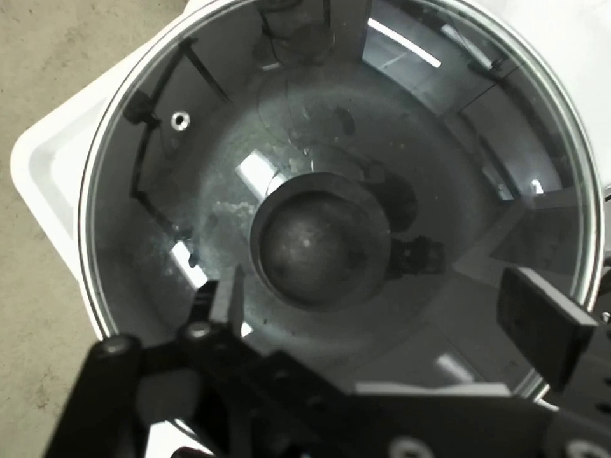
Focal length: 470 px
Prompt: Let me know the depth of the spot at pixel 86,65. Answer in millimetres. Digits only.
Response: 1064

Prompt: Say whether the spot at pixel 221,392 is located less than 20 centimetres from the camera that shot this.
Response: Yep.

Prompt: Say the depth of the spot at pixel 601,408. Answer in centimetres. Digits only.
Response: 8.8

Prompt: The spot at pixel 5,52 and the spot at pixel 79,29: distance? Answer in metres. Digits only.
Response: 0.195

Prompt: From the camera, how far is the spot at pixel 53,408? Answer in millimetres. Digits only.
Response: 1182

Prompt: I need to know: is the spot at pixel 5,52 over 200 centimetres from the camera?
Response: Nope.

